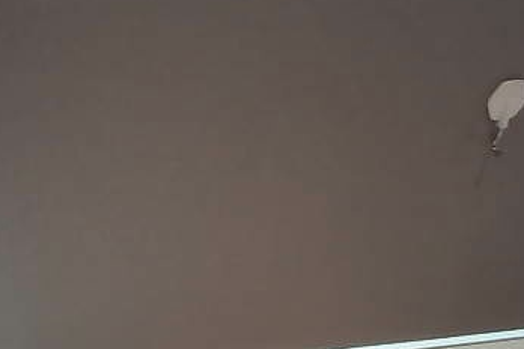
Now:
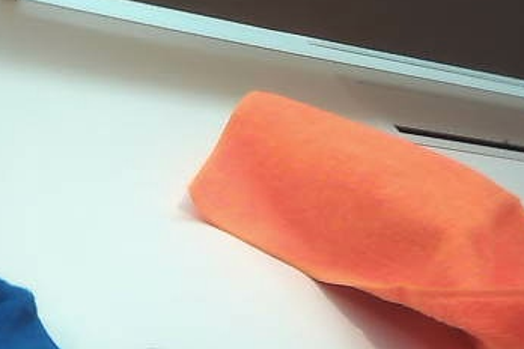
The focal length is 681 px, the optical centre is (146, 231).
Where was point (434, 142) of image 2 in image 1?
out of view
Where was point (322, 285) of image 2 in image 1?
out of view
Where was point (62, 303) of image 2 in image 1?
out of view
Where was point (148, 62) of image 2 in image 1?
out of view
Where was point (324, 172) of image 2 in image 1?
out of view
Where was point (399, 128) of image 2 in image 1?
out of view
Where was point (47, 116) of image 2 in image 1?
out of view
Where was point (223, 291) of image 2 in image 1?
out of view
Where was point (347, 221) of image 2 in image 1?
out of view
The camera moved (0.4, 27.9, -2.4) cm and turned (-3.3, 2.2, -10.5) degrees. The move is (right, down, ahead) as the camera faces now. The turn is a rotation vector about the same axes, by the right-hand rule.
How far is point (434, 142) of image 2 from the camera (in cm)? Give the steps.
Match in image 1: out of view, so can't triangulate
Depth ~ 56.9 cm
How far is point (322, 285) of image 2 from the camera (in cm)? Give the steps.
Match in image 1: out of view, so can't triangulate
Depth ~ 36.8 cm
